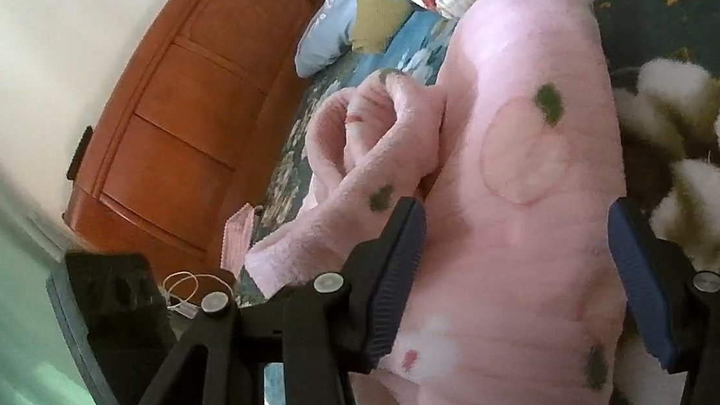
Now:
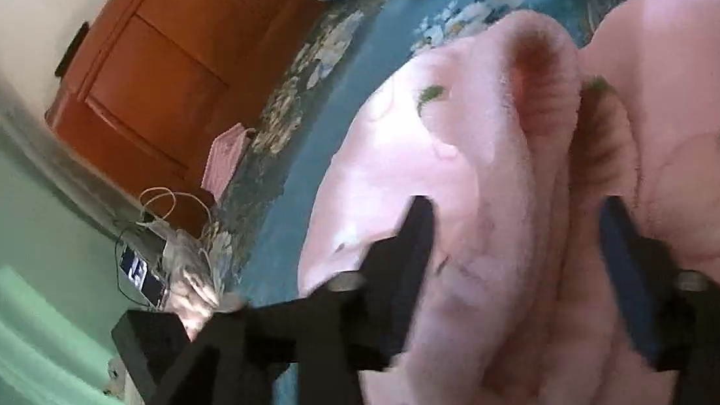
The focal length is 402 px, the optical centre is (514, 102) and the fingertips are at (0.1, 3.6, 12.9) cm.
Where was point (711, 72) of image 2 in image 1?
[530, 49]
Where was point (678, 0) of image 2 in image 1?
[508, 1]
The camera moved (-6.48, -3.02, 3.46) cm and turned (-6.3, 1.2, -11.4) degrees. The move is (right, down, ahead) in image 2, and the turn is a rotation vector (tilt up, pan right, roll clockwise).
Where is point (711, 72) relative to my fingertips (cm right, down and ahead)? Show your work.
Match in image 1: (530, 49)
Lens distortion: too large to triangulate
Depth ≈ 13.7 cm
Right of the camera ≈ 7.4 cm
Down from the camera ≈ -1.1 cm
From the fingertips = (right, down, depth) − fingertips = (7.4, -1.1, 13.7) − (0.1, 3.6, 12.9) = (7.3, -4.7, 0.8) cm
Would the fingertips close on that exact spot? no
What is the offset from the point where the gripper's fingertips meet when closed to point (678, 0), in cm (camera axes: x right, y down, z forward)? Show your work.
Match in image 1: (508, 1)
Lens distortion: too large to triangulate
Depth ≈ 15.4 cm
Right of the camera ≈ 6.9 cm
Down from the camera ≈ -4.2 cm
From the fingertips = (right, down, depth) − fingertips = (6.9, -4.2, 15.4) − (0.1, 3.6, 12.9) = (6.8, -7.8, 2.5) cm
Would the fingertips close on that exact spot? no
